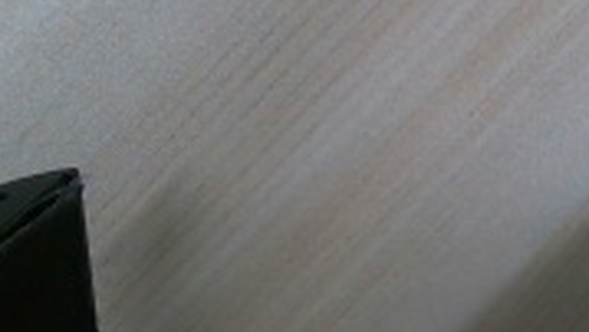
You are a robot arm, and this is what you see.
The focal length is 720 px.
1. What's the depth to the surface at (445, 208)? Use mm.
~110 mm
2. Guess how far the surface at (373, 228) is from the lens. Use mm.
~111 mm
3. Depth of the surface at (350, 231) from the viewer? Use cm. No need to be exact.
~11 cm
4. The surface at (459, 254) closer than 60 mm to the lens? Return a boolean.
false
